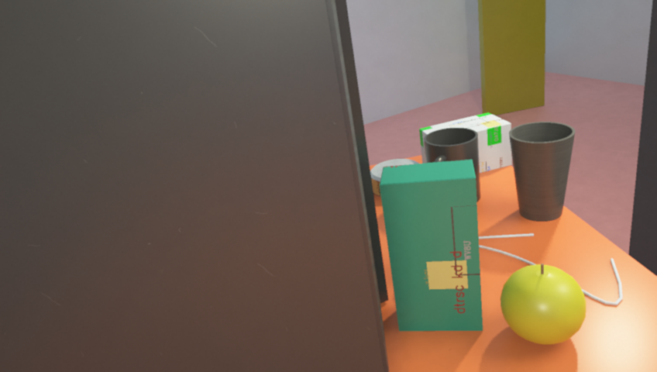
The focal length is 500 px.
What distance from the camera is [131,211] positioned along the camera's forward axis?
327mm

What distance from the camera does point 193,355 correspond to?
37.7 cm

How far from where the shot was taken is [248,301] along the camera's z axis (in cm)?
35.6

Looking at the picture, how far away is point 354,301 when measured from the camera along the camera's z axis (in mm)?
355

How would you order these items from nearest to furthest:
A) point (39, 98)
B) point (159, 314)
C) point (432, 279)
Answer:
point (39, 98) → point (159, 314) → point (432, 279)

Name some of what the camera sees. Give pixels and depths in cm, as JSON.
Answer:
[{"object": "box", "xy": [433, 245], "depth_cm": 45.7}, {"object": "cup", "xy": [541, 167], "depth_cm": 61.0}]

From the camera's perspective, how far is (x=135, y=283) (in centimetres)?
35.0

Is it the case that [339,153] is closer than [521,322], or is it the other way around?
[339,153]

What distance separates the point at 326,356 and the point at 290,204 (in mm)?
129

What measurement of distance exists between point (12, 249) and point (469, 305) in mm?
383

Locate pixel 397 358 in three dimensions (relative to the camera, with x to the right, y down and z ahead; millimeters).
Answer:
(65, 163, 475)

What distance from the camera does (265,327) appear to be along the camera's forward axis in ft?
1.20

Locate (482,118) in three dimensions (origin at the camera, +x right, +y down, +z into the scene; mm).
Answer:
(254, -111, 827)

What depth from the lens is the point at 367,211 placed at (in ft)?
1.65

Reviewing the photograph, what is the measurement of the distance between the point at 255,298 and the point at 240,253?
0.04 metres

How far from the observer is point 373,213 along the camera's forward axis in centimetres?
50.6

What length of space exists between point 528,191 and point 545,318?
0.804 feet

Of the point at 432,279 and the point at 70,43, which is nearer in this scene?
the point at 70,43
